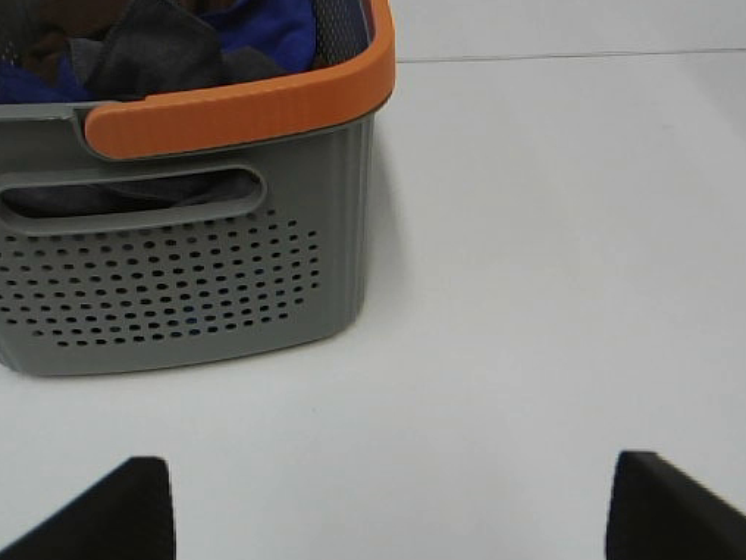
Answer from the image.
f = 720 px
Operator: If only the right half of the picture were kept, would the part of the grey basket at column 174, row 288 be cropped out?
Robot: yes
Operator: Should a centred tool travel towards or away from the right side of the frame to grab the grey basket at column 174, row 288?
Robot: away from
